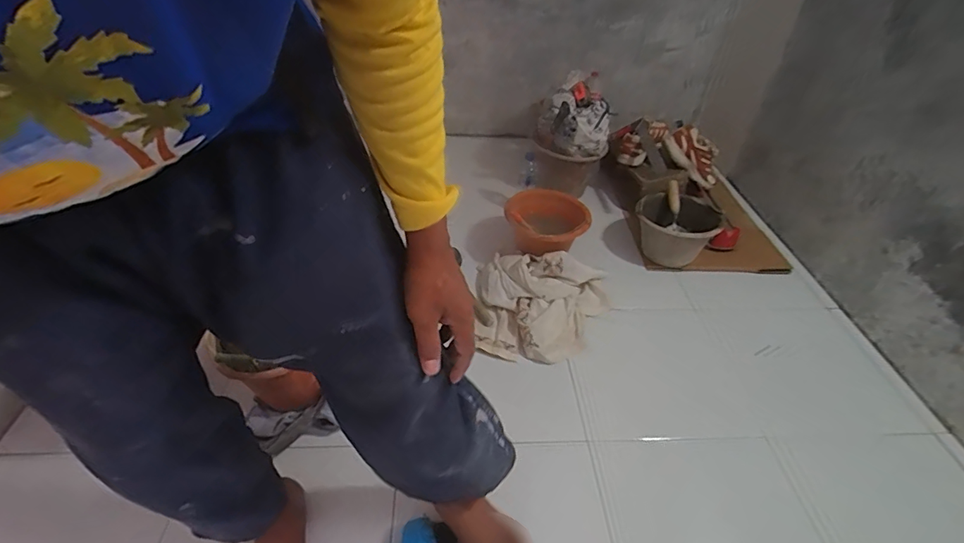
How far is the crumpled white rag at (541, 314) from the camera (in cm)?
128.8
